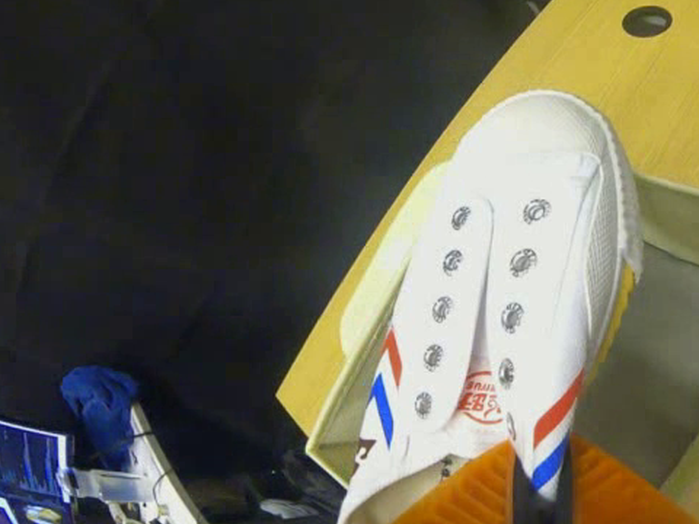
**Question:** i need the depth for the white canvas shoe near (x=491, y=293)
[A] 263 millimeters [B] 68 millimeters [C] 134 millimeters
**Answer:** C

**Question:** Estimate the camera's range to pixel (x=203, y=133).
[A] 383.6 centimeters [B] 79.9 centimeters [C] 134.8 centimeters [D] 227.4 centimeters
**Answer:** B

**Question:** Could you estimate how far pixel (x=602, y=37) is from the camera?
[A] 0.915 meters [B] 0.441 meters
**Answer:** B

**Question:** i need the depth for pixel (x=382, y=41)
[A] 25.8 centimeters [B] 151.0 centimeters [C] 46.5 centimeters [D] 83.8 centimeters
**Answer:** D

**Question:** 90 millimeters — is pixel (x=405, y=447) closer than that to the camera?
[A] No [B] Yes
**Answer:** A

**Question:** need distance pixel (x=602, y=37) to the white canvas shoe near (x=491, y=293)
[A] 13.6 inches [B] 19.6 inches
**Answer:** B

